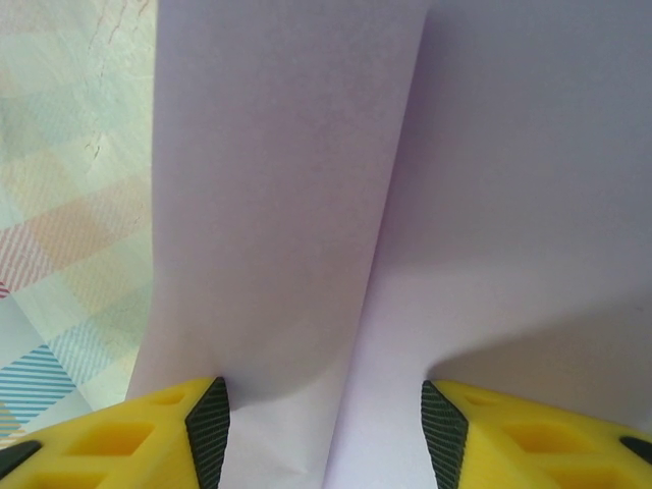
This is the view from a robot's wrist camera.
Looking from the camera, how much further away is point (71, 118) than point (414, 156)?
~7.9 cm.
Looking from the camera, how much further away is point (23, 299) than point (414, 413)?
~37.2 cm.
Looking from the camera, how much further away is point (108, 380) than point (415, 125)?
~30.4 cm.
